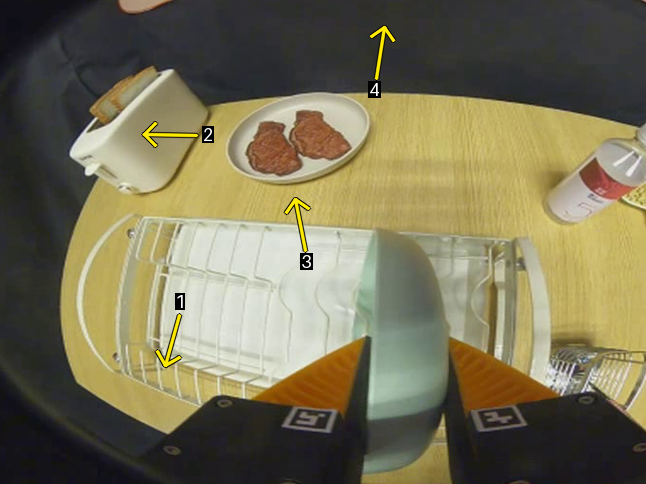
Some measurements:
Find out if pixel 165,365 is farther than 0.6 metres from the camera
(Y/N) N
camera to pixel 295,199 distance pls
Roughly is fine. 0.37 metres
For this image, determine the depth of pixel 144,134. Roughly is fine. 0.34 metres
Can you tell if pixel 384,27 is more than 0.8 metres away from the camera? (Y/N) N
